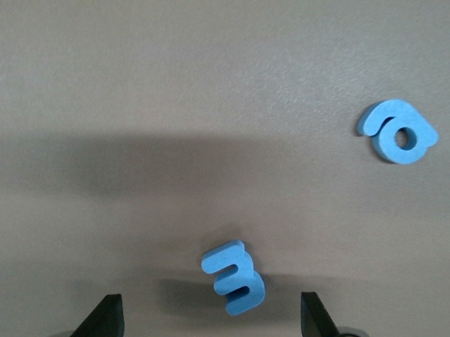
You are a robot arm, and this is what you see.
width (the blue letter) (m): 0.024
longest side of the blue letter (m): 0.037
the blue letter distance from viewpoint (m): 0.157
